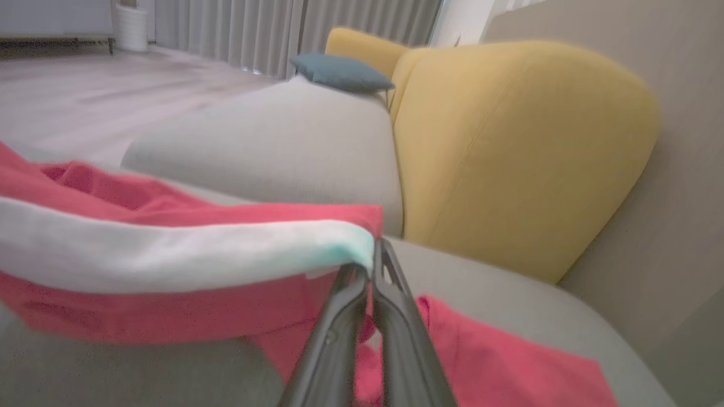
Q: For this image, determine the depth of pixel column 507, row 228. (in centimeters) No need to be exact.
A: 48 centimeters.
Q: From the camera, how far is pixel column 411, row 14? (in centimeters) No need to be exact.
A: 317 centimeters.
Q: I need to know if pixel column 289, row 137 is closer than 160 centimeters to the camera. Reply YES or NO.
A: YES.
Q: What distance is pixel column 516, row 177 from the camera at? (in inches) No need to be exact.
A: 18 inches.
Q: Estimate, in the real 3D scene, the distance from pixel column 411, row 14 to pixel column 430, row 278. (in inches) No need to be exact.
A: 140 inches.
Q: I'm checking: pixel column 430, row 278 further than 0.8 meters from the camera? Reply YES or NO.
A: NO.
